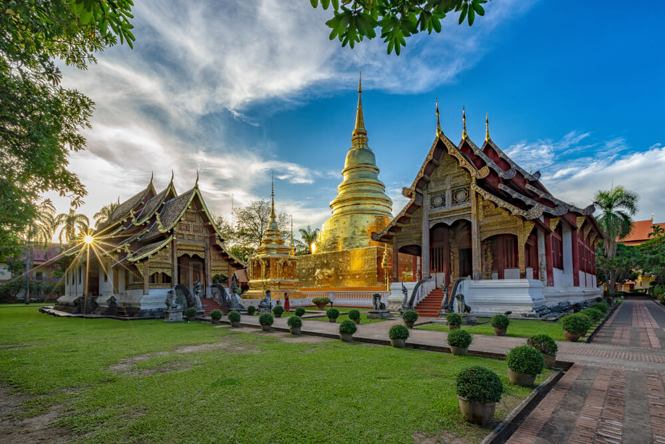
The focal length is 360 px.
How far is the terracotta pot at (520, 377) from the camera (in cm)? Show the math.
Endpoints: (508, 373), (536, 378)
Physical span ≈ 41.0 cm
Span in the image = √((536 − 508)² + (378 − 373)²) = 28 px
Depth = focal length × physical span ÷ span in the image = 360 × 41.0 ÷ 28 = 527.1 cm
